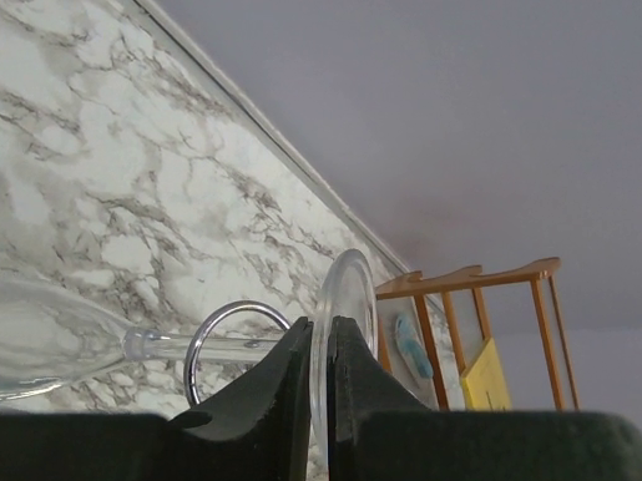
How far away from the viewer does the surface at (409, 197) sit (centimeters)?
Approximately 80.4 centimeters
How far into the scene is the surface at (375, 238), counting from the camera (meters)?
Approximately 0.899 meters
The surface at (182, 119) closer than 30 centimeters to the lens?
No
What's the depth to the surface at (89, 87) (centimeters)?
Approximately 51.5 centimeters
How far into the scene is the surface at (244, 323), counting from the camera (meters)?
Approximately 0.616 meters
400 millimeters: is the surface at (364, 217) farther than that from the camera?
Yes
